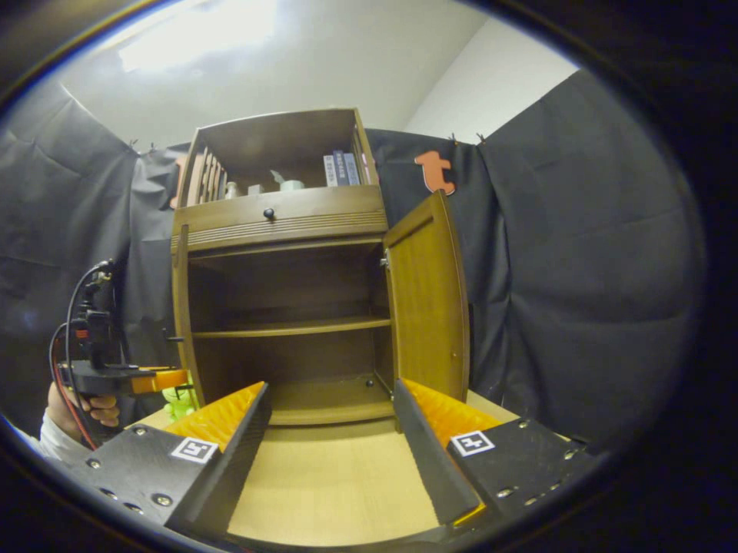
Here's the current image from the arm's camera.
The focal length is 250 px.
Input: Depth reading at the cabinet located at [287, 223]? (in millimetres) Just the number.
Output: 538
Input: Depth reading at point [480, 341]? (in millimetres) Just the number.
Output: 1006
Input: Depth reading at point [323, 340]? (in millimetres) Just the number.
Output: 911
Input: Depth reading at point [350, 463]? (in millimetres) Just the number.
Output: 424
Input: Depth reading at point [481, 192]? (in millimetres) Just the number.
Output: 1127
